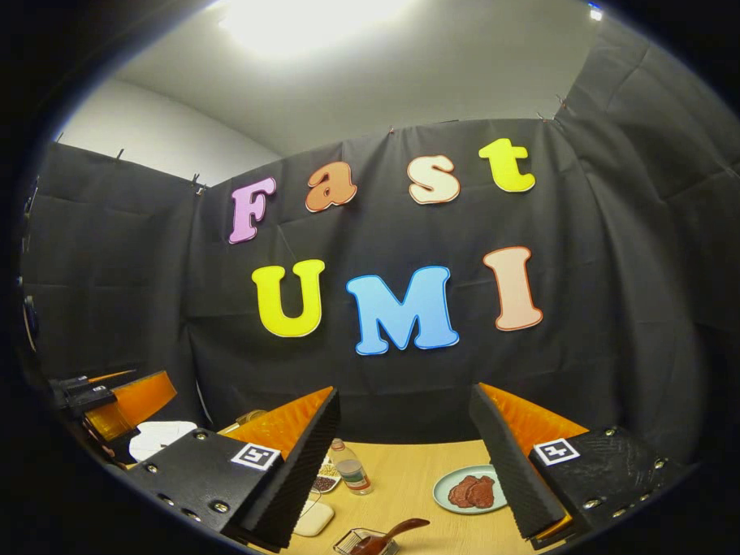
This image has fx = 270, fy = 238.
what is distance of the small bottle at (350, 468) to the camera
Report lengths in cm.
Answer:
Close to 40.6 cm.
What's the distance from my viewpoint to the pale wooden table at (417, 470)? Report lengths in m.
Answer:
Roughly 0.488 m from the viewpoint.
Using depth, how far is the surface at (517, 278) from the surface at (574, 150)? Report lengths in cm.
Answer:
~71.8 cm
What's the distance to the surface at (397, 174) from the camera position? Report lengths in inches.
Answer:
Around 36.9 in.
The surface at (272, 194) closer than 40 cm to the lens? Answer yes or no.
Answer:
no
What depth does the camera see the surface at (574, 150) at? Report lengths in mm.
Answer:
About 707 mm.
